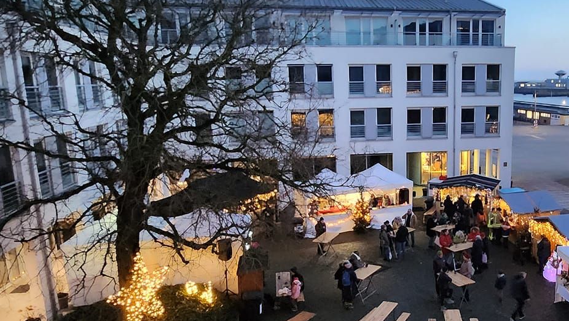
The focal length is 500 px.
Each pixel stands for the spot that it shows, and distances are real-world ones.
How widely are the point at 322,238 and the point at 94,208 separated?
30.5 feet

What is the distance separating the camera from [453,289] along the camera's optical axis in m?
14.0

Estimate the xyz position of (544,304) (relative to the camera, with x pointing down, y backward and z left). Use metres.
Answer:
(3.99, -12.31, -7.13)

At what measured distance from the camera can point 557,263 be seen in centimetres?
1322

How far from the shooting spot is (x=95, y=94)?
21.1 metres

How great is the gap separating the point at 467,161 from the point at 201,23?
2007 centimetres

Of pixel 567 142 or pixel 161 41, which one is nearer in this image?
pixel 161 41

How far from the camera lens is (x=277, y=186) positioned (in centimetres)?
1203

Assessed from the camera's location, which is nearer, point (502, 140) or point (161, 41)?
point (161, 41)

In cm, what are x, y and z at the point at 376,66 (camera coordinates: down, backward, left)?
(-489, -2592, -498)

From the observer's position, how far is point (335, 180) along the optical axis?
74.6 feet

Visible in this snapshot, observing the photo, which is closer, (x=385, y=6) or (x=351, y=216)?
(x=351, y=216)

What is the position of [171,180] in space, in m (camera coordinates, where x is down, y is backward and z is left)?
(0.46, -11.66, 2.23)

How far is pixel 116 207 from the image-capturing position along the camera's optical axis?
1191 cm

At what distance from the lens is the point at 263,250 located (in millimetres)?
16961

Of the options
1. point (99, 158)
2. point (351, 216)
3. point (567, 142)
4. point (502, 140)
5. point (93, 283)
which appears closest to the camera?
point (99, 158)

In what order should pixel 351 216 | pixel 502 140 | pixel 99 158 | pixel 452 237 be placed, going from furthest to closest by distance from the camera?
pixel 502 140 → pixel 351 216 → pixel 452 237 → pixel 99 158

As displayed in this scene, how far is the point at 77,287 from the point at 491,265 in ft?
40.3

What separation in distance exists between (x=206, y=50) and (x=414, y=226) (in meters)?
10.7

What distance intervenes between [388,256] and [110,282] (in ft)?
27.6

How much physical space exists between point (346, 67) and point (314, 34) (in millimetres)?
2344

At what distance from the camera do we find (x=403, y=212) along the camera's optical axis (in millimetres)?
19365

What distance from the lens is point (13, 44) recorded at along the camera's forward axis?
36.9ft
